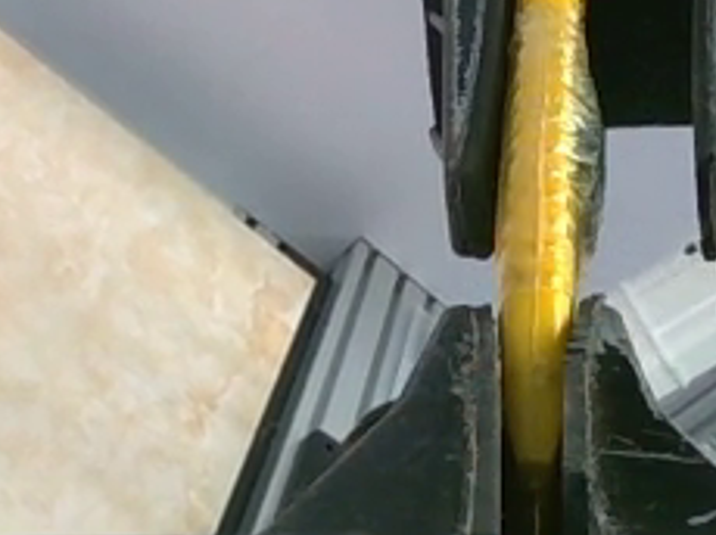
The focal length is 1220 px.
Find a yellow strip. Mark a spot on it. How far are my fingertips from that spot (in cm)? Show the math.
Where the fingertips would meet: at (540, 336), depth ≈ 14.9 cm
Yellow strip: at (543, 116), depth ≈ 14.8 cm
Forward = object depth - fingertip depth = 14.8 - 14.9 = -0.1 cm
Right of the fingertips ≈ 0.0 cm
Down from the fingertips ≈ -2.7 cm
Straight-line distance = sqrt(forward^2 + right^2 + down^2) = sqrt((-0.1)^2 + 0.0^2 + (-2.7)^2) = 2.7 cm
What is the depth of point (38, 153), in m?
0.75
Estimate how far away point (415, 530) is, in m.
0.08
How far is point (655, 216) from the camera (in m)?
0.93
